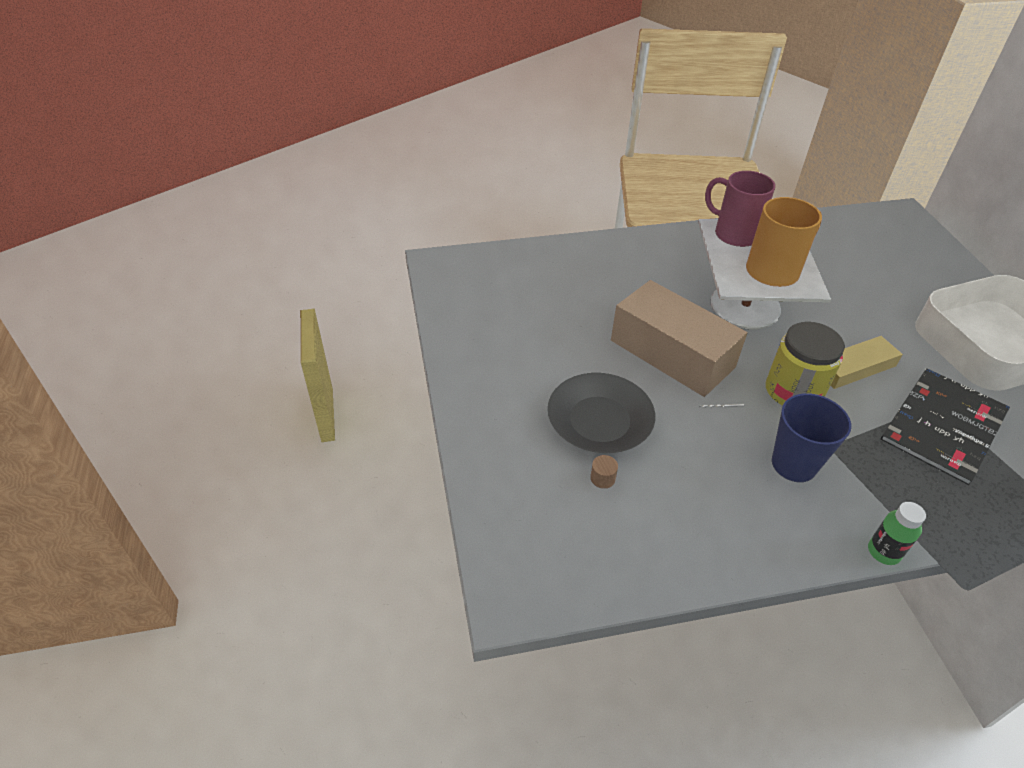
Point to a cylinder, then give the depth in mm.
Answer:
[604,471], 1007 mm

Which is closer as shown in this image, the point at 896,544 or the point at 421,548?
the point at 896,544

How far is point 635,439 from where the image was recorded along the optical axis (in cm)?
106.4

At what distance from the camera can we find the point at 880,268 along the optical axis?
4.537 feet

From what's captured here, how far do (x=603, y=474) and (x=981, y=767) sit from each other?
1249mm

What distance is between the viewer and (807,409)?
3.381 ft

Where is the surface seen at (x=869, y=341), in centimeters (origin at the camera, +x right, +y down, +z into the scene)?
(57.9, -6.9, 120.2)

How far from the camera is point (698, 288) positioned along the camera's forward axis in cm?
133.1

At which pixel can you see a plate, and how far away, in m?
[601,412], 1.115 m

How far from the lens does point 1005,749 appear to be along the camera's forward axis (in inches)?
62.94

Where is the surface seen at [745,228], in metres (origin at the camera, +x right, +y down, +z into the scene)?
(0.381, -0.253, 1.210)

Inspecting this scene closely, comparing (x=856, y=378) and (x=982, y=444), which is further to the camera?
(x=856, y=378)

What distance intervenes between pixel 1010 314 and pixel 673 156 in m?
1.32

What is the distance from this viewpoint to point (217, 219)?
2.91 metres

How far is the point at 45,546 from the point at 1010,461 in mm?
1687

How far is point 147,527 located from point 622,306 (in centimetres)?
145.2

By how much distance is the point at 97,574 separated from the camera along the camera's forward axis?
5.080ft

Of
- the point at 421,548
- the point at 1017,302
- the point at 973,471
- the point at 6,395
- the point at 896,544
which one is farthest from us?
the point at 421,548

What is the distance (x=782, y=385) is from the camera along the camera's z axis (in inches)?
43.66
